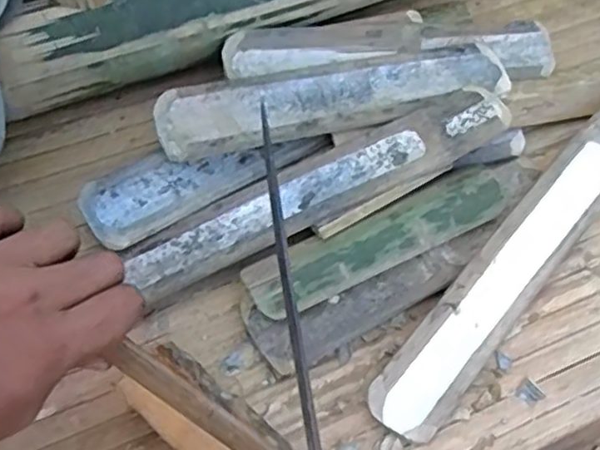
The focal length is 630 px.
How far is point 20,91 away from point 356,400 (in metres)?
0.367

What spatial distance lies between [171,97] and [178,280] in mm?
150

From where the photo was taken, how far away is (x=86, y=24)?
1.744ft

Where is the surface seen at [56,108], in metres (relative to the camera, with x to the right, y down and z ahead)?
(-0.218, -0.105, 0.591)

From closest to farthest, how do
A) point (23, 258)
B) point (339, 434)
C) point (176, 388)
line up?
point (23, 258) → point (176, 388) → point (339, 434)

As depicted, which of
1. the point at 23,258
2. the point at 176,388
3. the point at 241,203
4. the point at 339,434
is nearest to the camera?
the point at 23,258

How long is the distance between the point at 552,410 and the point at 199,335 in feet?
0.932

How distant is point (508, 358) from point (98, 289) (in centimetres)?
33.4

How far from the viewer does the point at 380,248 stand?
1.647ft

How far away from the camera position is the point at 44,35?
1.724 ft

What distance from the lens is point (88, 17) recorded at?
53.0cm

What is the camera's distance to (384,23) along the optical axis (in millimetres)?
582

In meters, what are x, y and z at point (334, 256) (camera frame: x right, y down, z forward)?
(0.028, 0.025, 0.497)

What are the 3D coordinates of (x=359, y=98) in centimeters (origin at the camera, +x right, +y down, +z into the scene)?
(5.3, -11.1, 55.3)

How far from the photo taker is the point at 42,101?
21.98 inches

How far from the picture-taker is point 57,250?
0.302 metres

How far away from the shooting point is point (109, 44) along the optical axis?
1.778 ft

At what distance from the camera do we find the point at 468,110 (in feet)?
1.749

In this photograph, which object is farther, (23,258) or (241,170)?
(241,170)

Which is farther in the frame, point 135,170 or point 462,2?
point 462,2

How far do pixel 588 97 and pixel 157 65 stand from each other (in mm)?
402

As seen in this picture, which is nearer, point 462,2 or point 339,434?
point 339,434

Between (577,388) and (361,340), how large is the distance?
0.176 metres
